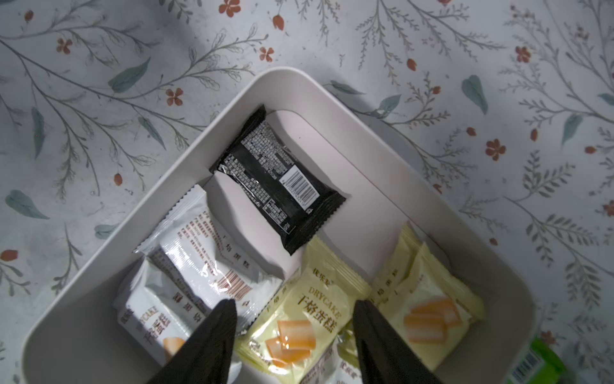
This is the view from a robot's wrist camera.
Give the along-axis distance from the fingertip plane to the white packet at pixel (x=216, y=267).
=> 3 centimetres.
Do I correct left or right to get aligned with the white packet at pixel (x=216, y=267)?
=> Left.
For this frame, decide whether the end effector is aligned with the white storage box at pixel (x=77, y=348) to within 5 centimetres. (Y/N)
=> N.
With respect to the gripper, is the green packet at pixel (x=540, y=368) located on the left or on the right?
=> Right.
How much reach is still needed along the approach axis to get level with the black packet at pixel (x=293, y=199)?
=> 6 centimetres.
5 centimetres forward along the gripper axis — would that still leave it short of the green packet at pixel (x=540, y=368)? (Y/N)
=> N.
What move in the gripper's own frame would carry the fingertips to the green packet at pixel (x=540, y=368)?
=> Right: 17 centimetres, down: 8 centimetres, forward: 2 centimetres.
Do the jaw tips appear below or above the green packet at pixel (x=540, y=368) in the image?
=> Above.
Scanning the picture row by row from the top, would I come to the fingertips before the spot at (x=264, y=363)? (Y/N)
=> Y.
